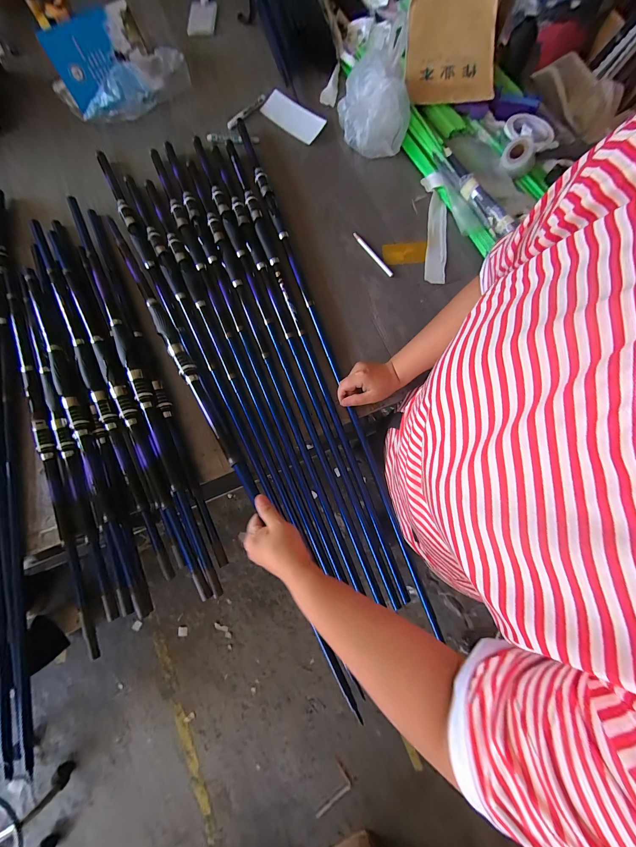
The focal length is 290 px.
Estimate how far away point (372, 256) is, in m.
0.600
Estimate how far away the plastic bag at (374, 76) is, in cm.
63.1
